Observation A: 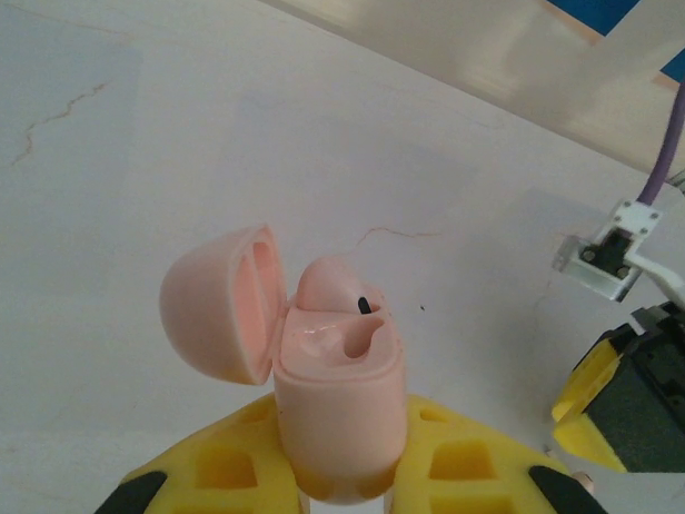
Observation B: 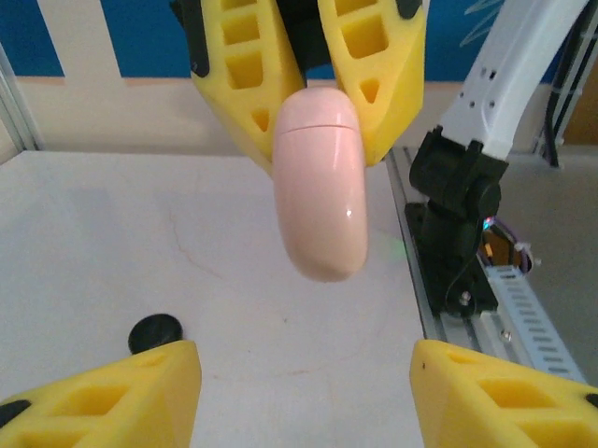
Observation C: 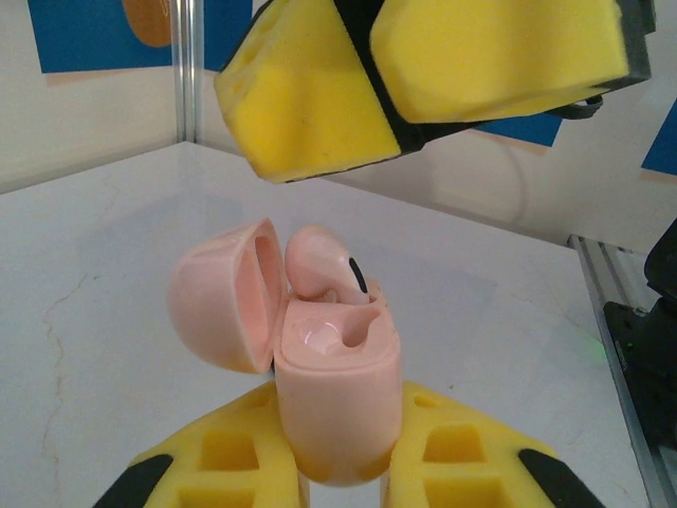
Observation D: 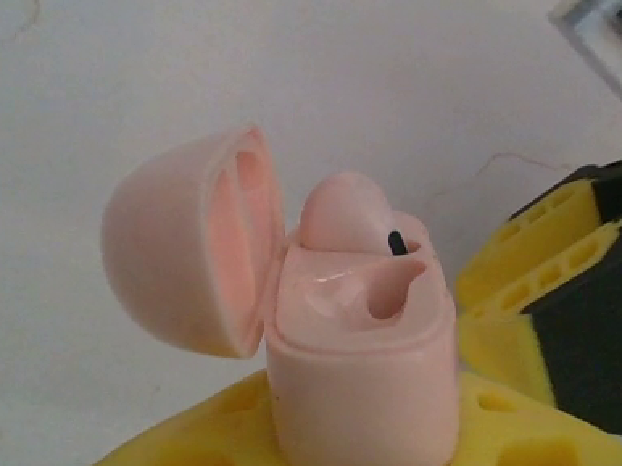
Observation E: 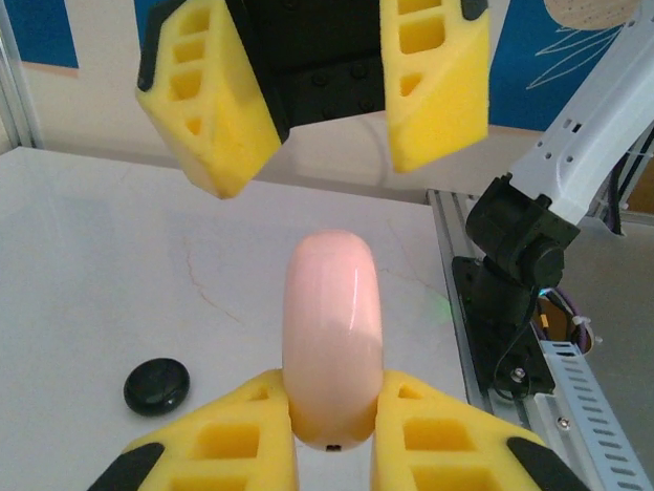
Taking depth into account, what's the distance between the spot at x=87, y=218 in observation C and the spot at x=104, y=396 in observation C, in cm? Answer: ~28.1 centimeters
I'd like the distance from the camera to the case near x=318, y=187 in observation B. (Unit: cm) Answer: ~7.8 centimeters
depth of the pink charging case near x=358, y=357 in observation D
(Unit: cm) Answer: ~5.9 centimeters
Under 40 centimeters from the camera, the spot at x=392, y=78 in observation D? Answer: Yep
